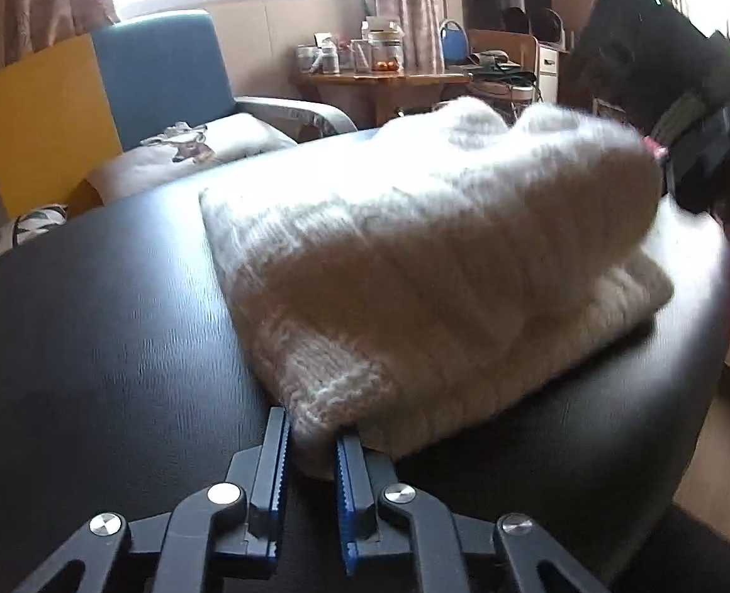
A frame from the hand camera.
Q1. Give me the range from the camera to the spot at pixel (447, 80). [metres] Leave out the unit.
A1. 1.247

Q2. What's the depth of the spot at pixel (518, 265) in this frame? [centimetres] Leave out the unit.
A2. 14.0

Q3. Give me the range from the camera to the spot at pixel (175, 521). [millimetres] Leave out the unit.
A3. 60

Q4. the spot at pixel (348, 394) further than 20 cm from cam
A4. No.

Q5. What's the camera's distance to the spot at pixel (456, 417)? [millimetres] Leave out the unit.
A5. 150

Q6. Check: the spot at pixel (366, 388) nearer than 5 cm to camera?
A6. No.

